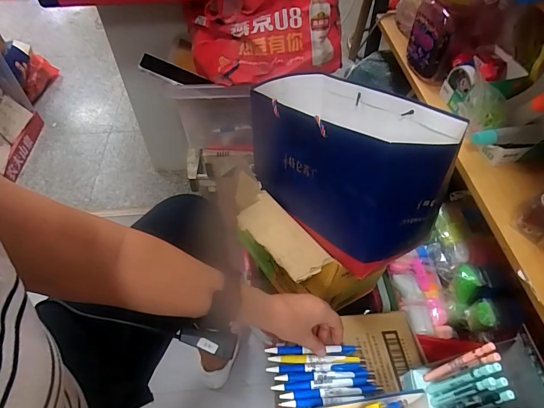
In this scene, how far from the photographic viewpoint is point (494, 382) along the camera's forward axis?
388mm

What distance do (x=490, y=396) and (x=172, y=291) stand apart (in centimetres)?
36.3

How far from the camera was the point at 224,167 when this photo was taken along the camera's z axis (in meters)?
0.89

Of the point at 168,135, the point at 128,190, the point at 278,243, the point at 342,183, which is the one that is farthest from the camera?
the point at 128,190

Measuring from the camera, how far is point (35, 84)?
1.40 metres

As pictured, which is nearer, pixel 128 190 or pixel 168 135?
pixel 168 135

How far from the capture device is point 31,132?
1.28 meters

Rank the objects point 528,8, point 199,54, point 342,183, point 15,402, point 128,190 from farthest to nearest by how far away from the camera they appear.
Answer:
point 128,190 > point 199,54 > point 528,8 > point 342,183 > point 15,402

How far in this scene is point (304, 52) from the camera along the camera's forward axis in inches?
27.29

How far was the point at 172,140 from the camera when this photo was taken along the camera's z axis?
1.08m

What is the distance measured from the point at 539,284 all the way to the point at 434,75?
0.44 meters

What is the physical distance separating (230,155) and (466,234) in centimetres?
55.1

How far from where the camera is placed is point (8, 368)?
22.4 cm

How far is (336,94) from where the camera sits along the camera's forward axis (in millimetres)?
647

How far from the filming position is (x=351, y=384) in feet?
1.63

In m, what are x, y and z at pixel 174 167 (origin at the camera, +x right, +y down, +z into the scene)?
(-0.332, -0.123, 1.236)

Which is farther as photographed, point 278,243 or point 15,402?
point 278,243

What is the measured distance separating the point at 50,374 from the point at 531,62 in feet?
2.70

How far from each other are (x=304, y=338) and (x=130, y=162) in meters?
1.01

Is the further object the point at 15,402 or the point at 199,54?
the point at 199,54

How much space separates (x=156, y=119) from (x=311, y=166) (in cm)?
66.2

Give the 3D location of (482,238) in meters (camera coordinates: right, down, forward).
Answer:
(0.422, 0.070, 0.731)

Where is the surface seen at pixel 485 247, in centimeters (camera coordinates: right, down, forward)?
(42.0, 8.6, 71.5)
